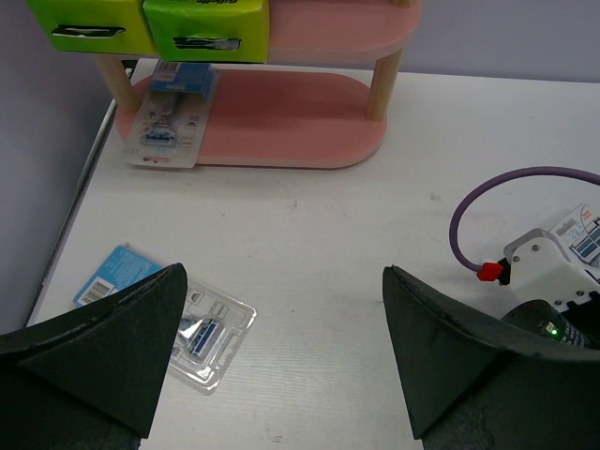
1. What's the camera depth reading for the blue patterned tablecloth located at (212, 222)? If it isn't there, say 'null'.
null
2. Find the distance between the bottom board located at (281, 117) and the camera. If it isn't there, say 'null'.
21.0in
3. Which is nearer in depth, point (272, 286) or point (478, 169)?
point (272, 286)
